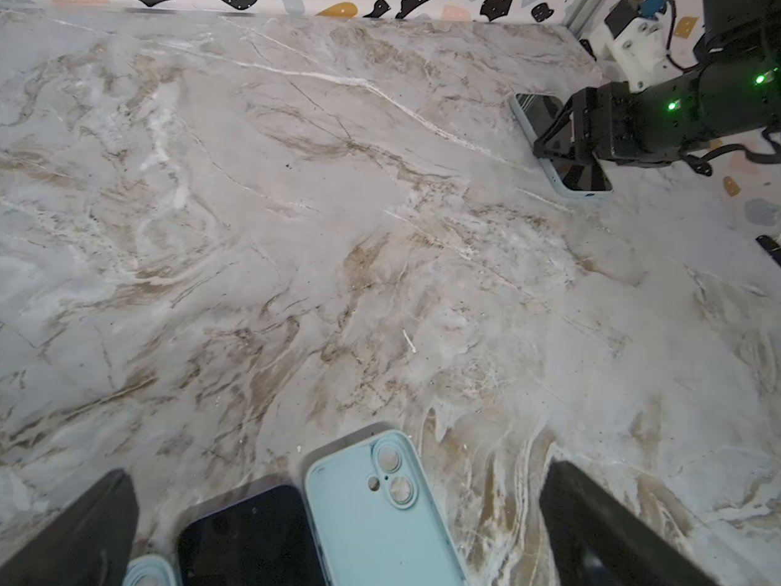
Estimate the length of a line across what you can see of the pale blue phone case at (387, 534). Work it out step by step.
Real span: about 7.7 cm
Edges: (321, 558), (440, 516)
Apparent span = sqrt((440 - 321)^2 + (558 - 516)^2) = 126 px
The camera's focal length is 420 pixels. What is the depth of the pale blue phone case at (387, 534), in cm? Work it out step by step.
Depth = focal length * real span / apparent span = 420 * 7.7 / 126 = 25.7 cm
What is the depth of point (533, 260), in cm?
39.5
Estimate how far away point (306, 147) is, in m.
0.401
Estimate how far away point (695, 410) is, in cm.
35.3
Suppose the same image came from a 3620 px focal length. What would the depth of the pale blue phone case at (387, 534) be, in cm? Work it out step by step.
Depth = focal length * real span / apparent span = 3620 * 7.7 / 126 = 221.2 cm
